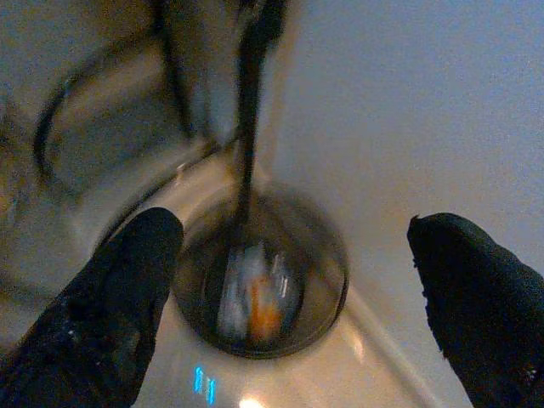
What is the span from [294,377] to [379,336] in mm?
175

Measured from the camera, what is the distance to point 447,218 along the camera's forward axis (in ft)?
0.291

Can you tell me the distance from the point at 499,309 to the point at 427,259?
0.027 m

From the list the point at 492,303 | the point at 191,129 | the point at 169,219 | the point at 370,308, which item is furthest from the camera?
the point at 191,129

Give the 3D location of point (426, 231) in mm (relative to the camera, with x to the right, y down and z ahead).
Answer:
(42, 9, 93)

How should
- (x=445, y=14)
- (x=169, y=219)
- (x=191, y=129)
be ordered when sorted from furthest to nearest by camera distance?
1. (x=191, y=129)
2. (x=445, y=14)
3. (x=169, y=219)

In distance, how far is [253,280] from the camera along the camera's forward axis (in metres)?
0.671

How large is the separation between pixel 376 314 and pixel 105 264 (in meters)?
0.585

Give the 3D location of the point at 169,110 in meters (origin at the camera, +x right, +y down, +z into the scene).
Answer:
(-0.241, -0.209, 0.808)

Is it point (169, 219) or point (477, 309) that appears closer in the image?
point (477, 309)

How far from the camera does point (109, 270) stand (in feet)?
0.227

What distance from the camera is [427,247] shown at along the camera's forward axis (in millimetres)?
92

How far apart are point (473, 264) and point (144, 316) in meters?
0.071

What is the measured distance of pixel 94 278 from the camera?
0.067 metres

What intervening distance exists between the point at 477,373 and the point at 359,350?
0.651 m

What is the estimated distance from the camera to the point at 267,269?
68.0cm

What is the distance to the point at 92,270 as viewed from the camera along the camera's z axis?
69 mm

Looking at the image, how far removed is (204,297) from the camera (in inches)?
26.22

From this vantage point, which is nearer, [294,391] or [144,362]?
[144,362]

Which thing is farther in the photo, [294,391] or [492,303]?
[294,391]

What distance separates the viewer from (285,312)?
0.648 m

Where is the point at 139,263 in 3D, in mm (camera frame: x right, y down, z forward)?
(-29, 14, 74)
